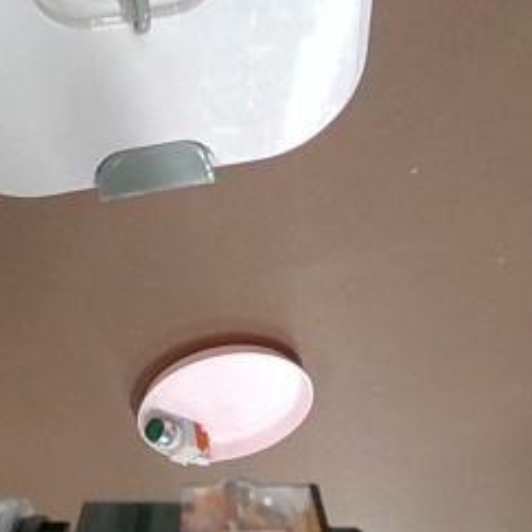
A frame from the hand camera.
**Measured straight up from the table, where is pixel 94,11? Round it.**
15 cm

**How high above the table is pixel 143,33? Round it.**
15 cm

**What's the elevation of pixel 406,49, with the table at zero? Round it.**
0 cm

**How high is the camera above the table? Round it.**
52 cm

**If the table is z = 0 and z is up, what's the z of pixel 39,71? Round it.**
15 cm

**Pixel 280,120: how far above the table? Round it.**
16 cm

